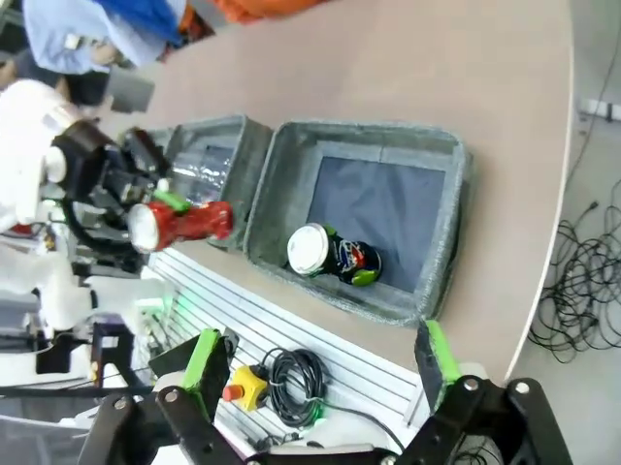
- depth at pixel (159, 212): 340 mm
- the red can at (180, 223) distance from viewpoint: 366 mm
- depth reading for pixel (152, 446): 91 mm
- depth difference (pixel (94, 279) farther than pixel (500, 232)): 562 mm
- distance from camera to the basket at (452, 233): 371 mm
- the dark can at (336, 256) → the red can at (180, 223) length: 175 mm
